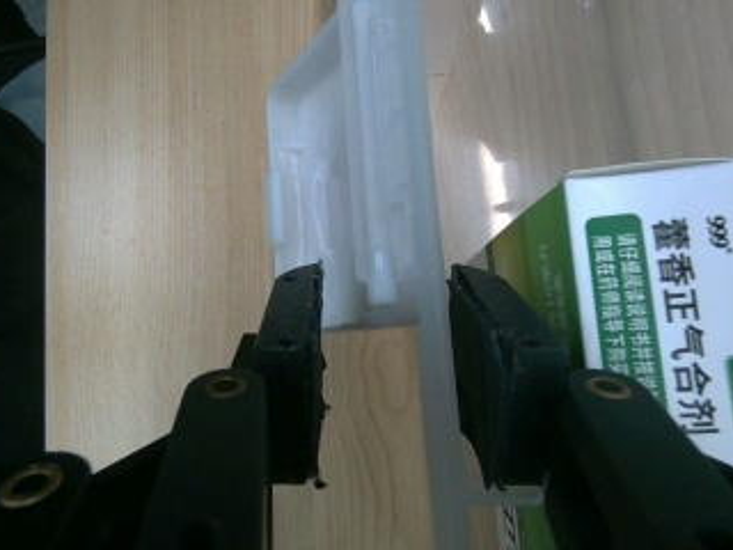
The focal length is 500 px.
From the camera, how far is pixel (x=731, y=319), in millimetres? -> 80
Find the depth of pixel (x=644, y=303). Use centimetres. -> 8.1
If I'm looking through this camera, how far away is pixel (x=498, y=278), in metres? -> 0.094
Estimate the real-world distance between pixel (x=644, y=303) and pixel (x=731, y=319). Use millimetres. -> 13
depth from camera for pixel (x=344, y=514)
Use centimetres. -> 17.0
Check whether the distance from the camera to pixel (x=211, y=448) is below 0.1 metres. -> yep
